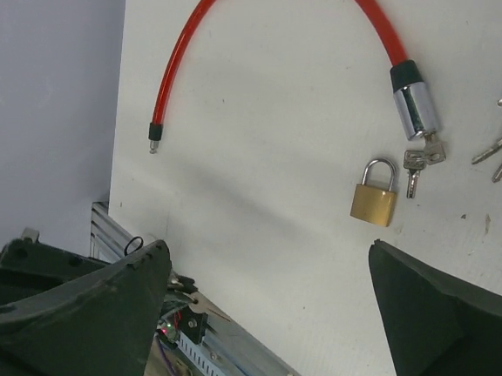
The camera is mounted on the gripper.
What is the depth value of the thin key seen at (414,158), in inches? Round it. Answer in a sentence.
The depth of the thin key seen at (414,158) is 11in.

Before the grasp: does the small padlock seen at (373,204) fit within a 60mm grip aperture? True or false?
True.

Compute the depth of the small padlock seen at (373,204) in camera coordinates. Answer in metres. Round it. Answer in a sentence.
The z-distance from the camera to the small padlock seen at (373,204) is 0.30m.

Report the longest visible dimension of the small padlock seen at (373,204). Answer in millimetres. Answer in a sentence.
The estimate for the length of the small padlock seen at (373,204) is 57mm.

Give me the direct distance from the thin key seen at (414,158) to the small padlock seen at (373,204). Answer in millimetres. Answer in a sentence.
Measured in 3D, the distance from the thin key seen at (414,158) to the small padlock seen at (373,204) is 51mm.

